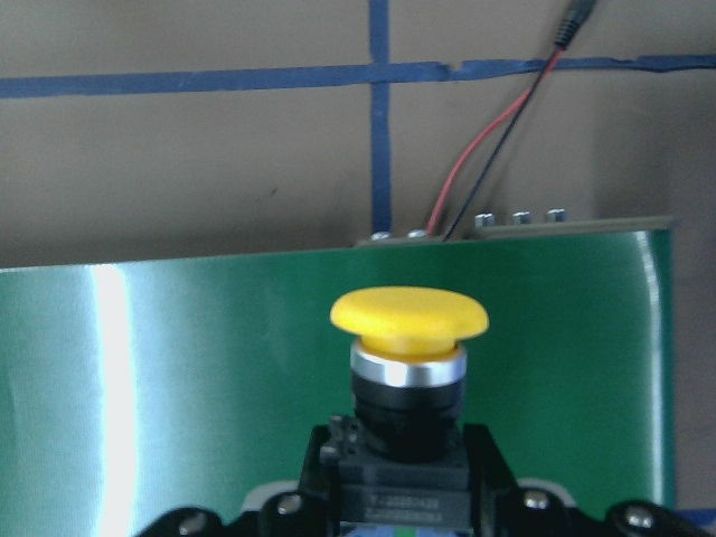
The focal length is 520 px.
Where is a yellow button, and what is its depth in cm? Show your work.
Location: (406, 323)
Opposite edges: (335, 324), (488, 324)
Span in the image = 488 - 335 = 153 px
Real span ≈ 4.3 cm
Depth = focal length * real span / span in the image = 520 * 4.3 / 153 = 14.6 cm
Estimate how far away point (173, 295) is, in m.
0.202
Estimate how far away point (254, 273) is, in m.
0.201
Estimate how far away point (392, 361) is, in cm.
13.5
